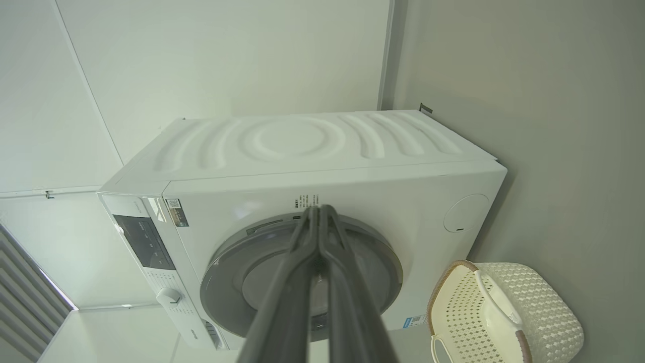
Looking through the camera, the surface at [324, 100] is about 92cm away.
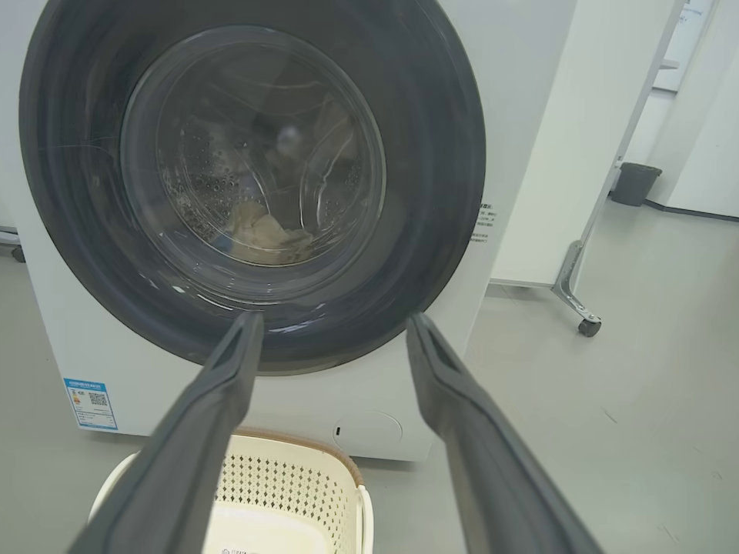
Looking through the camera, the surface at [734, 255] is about 229cm away.
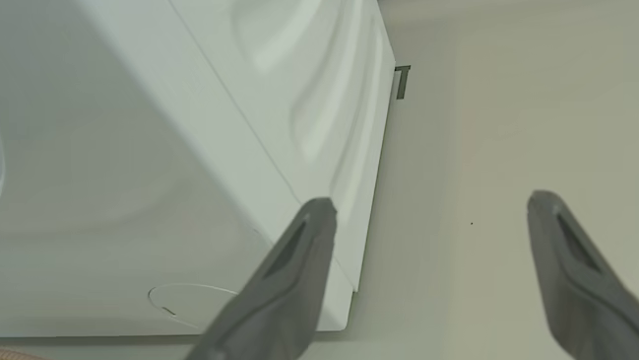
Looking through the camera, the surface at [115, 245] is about 41cm away.
